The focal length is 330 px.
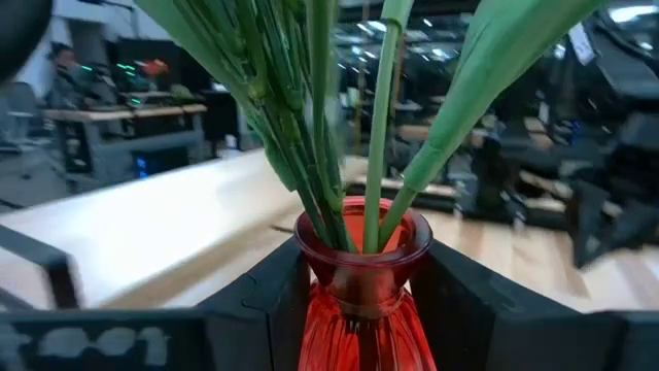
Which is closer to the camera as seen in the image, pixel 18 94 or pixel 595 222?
pixel 595 222

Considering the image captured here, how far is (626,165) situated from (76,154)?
380.8 centimetres

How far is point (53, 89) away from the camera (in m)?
3.10

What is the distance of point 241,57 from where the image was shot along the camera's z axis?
2.68 inches

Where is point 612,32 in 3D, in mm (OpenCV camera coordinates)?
(343, -191, 403)

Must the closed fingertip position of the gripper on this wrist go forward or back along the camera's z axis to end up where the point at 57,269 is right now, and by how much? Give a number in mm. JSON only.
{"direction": "forward", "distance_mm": 33}

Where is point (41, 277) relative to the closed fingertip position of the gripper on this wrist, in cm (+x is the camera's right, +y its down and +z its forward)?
(-13.4, 1.9, 3.1)

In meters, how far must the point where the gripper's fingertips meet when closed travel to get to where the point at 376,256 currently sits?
0.03

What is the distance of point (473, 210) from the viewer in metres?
0.64

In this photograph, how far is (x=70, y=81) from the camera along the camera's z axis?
3.03 m

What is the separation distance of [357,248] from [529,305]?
47 millimetres

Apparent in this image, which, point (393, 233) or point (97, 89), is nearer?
point (393, 233)

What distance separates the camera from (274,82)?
7.2cm

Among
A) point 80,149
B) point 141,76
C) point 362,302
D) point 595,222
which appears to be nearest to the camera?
point 362,302

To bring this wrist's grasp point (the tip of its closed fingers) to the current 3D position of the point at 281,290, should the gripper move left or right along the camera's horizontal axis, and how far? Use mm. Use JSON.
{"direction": "left", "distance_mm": 20}

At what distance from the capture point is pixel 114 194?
338mm

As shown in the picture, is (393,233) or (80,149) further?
(80,149)

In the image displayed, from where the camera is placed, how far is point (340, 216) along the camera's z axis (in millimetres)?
89

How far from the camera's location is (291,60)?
0.231ft

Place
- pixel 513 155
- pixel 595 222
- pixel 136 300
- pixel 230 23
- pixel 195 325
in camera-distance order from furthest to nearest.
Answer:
pixel 513 155, pixel 595 222, pixel 136 300, pixel 230 23, pixel 195 325

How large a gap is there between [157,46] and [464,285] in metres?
4.26

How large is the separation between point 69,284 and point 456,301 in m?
0.16

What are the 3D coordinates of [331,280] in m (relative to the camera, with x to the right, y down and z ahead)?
(0.000, 0.024, 0.087)

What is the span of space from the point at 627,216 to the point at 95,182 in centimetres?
364.0

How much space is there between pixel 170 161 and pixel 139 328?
11.601 feet

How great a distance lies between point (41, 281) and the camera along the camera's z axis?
142 millimetres

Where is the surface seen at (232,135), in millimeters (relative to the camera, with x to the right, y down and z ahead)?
(-1257, -672, 4216)
